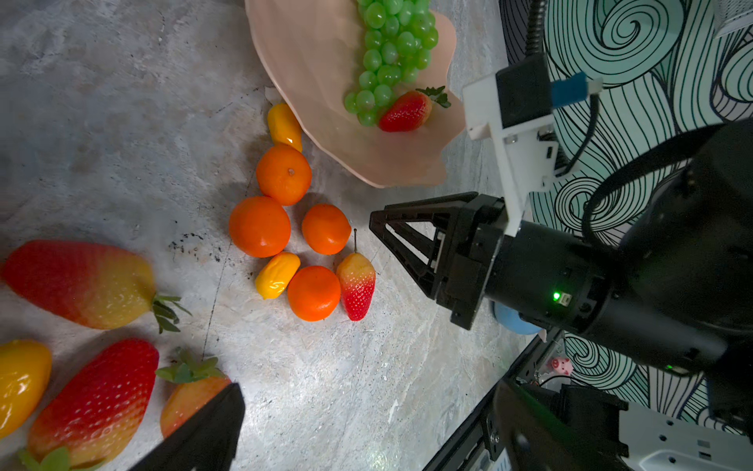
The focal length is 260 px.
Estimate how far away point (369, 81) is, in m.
0.263
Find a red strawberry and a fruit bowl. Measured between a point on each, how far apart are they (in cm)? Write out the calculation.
Red strawberry: at (90, 420), depth ~ 12.8 cm
Fruit bowl: at (307, 36), depth ~ 24.8 cm
Difference across the image ~ 27.2 cm
Depth difference = 24.8 - 12.8 = 12.0 cm
Straight-line distance = sqrt(difference across the image**2 + depth difference**2) = sqrt(27.2**2 + 12.0**2) = 29.7 cm
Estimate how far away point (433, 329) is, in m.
0.341
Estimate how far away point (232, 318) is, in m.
0.197
